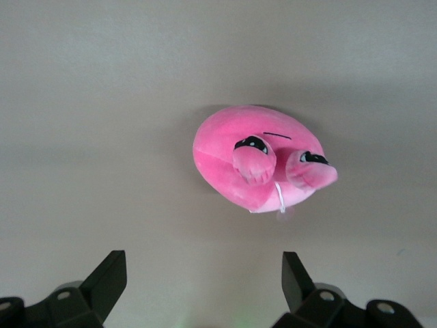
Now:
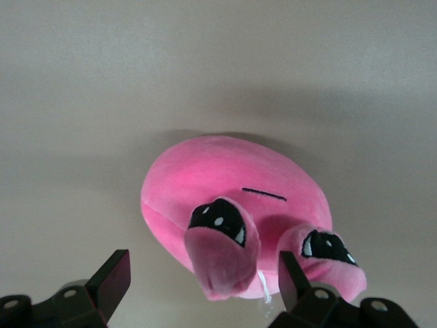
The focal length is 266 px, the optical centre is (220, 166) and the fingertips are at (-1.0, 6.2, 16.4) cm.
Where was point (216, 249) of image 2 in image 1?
[252, 154]
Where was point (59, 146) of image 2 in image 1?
[126, 122]
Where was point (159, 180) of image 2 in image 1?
[208, 133]
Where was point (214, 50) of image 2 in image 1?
[237, 46]
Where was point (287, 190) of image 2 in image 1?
[291, 134]
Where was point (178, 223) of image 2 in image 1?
[223, 158]
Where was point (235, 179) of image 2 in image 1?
[259, 127]
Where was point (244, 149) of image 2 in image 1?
[263, 110]
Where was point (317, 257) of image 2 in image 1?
[308, 161]
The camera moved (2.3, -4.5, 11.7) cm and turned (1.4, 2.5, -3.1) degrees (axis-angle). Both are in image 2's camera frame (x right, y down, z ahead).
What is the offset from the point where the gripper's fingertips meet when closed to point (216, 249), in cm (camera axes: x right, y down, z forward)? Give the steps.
Same point in image 1: (252, 154)
Lens distortion: small
Without the rotation = (252, 154) rotated by (-1.4, -2.5, 3.1) degrees = (241, 162)
Shift in y = 162 − 249 = -87 px
Pixels from centre = 162 − 166 = -4 px
Depth = (focal length × move down − pixels from centre × move ahead) ÷ shift = (266 × (-4.5) − (-4) × 11.7) ÷ (-87) = (-1197 − (-46.8)) ÷ (-87) = -1150.2 ÷ (-87) = 13.2 cm
Right of the camera = (x − centre x) × depth ÷ focal length = (216 − 220) × 13.2 ÷ 266 = -0.2 cm
Down from the camera = (y − centre y) × depth ÷ focal length = (249 − 166) × 13.2 ÷ 266 = 4.1 cm
From the fingertips = (right, down, depth) − fingertips = (-0.2, 4.1, 13.2) − (-1.0, 6.2, 16.4) = (0.8, -2.1, -3.2) cm
Between the fingers? no
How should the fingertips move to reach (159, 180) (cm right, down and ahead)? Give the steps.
Same point in image 1: (208, 133)
Lens distortion: small
Without the rotation = (208, 133) rotated by (-1.4, -2.5, 3.1) degrees = (198, 139)
Shift in y = 139 − 180 = -41 px
Pixels from centre = 139 − 166 = -27 px
Depth = (focal length × move down − pixels from centre × move ahead) ÷ shift = (266 × (-4.5) − (-27) × 11.7) ÷ (-41) = (-1197 − (-315.9)) ÷ (-41) = -881.1 ÷ (-41) = 21.5 cm
Right of the camera = (x − centre x) × depth ÷ focal length = (159 − 220) × 21.5 ÷ 266 = -4.9 cm
Down from the camera = (y − centre y) × depth ÷ focal length = (180 − 166) × 21.5 ÷ 266 = 1.1 cm
From the fingertips = (right, down, depth) − fingertips = (-4.9, 1.1, 21.5) − (-1.0, 6.2, 16.4) = (-3.9, -5.1, 5.1) cm
Between the fingers? no
